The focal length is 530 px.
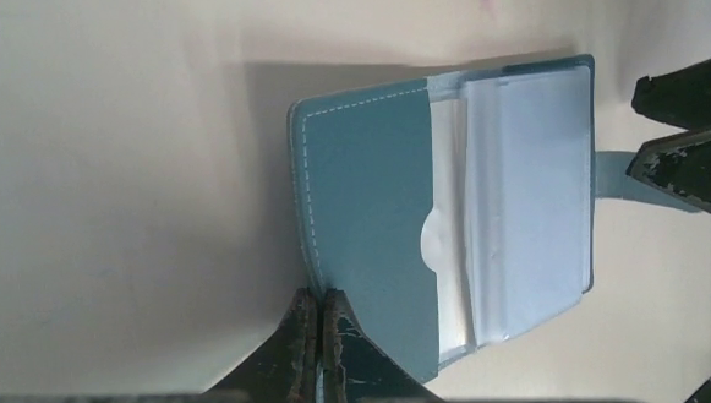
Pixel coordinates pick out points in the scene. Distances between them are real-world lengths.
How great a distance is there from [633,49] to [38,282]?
0.868 feet

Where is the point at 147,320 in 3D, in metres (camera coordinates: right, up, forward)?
(-0.051, -0.029, 0.123)

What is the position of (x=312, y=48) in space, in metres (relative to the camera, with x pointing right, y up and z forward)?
(-0.012, 0.041, 0.145)

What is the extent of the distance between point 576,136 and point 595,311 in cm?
9.8

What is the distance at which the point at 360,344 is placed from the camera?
0.324ft

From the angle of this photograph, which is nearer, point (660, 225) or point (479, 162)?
point (479, 162)

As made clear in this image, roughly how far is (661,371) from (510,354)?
176mm

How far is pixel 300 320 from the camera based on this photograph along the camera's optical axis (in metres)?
0.113

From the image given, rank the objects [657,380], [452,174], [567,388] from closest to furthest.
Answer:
[452,174] → [567,388] → [657,380]

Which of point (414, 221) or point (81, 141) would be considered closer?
point (81, 141)

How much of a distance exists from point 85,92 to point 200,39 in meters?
0.030

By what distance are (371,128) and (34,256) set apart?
91mm

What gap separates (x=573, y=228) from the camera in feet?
0.750

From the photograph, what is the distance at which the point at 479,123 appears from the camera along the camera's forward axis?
0.185 m

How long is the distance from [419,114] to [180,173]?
7.6 centimetres

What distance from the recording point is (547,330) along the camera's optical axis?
242mm

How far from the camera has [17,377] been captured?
0.106 metres

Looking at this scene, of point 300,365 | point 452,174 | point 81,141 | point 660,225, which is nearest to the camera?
point 300,365

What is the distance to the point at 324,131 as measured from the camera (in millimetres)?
140

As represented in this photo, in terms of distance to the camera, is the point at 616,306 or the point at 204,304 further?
the point at 616,306

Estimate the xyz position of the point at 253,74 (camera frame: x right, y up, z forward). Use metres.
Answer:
(-0.026, 0.032, 0.135)

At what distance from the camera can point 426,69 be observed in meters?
0.174

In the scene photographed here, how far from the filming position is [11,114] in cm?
10.2
